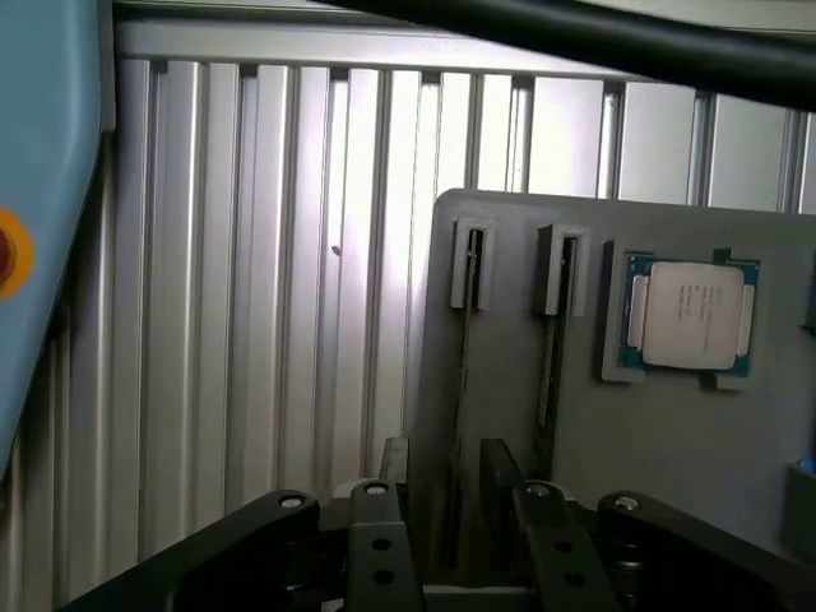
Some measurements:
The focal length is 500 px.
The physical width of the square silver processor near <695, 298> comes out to 3.9cm.
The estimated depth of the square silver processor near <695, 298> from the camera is 19.8cm.
